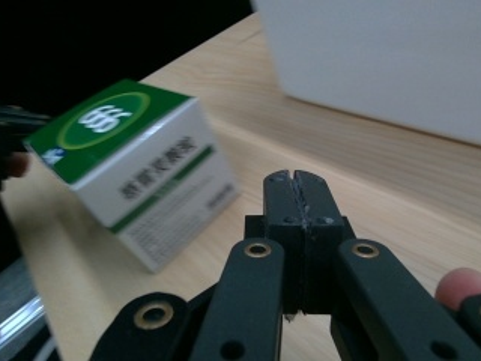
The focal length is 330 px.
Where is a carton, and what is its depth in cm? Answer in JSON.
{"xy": [136, 161], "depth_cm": 15.8}
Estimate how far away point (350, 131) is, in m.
0.237
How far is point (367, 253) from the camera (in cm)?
7.2
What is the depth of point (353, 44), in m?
0.202
